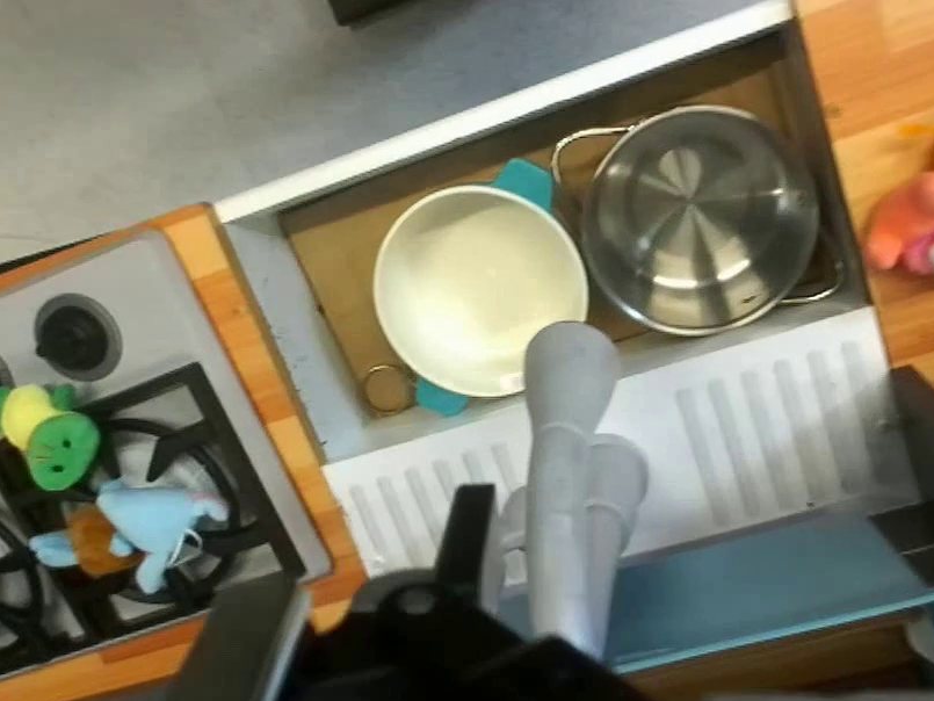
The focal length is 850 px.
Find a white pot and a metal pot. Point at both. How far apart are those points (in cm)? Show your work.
White pot: at (477, 290), depth: about 55.2 cm
Metal pot: at (702, 221), depth: about 49.8 cm
Offset in the image plane: about 14.3 cm
Depth offset = 55.2 - 49.8 = 5.4 cm
Straight-line distance = sqrt(offset in the image plane^2 + depth offset^2) = sqrt(14.3^2 + 5.4^2) = 15.3 cm
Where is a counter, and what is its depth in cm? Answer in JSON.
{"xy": [882, 59], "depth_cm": 41.2}
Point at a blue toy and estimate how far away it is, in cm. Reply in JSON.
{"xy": [153, 520], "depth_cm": 46.0}
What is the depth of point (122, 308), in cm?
47.3
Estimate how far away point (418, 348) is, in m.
0.52
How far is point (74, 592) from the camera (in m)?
0.52
